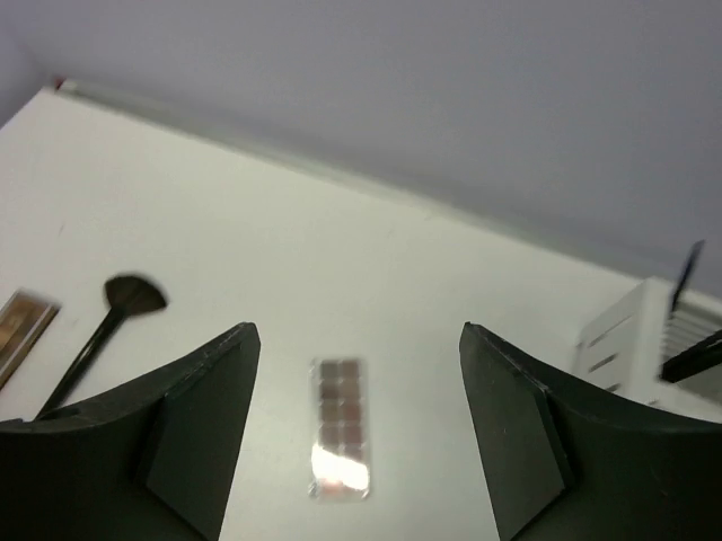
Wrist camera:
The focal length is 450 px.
Along the gripper's forward direction, how far do the fingertips have left to the pink-brown palette at column 341, row 434, in mm? No need to be exact. Leave out the unit.
=> 75
Where's the white slatted box at column 627, row 338 relative to the claw, left or right?
=> right
To get my fingers lined up with the pink-brown palette at column 341, row 434, which way and how far do I move sideways, in mm? No need to be exact.
=> 16 to the left
Robot self-check: advance 200 mm in gripper direction; still short of the white slatted box at column 627, row 338? Yes or no?
=> no
